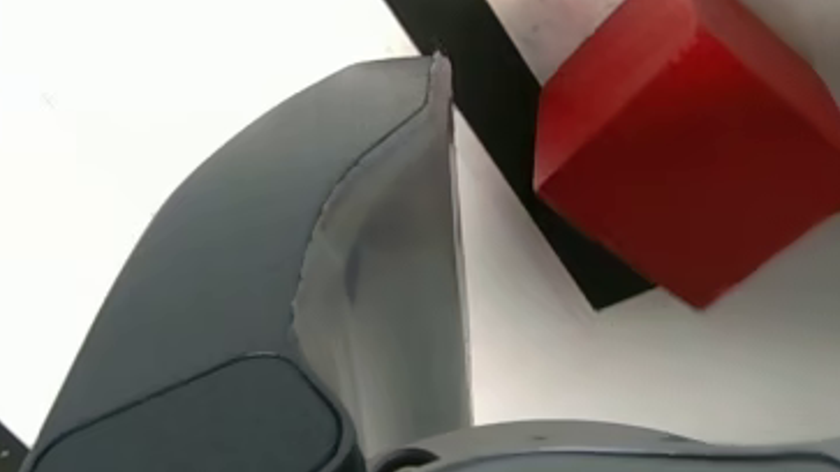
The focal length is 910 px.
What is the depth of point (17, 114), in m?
0.207
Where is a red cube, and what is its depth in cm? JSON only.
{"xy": [695, 146], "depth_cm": 14.7}
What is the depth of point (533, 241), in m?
0.208
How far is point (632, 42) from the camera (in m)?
0.159
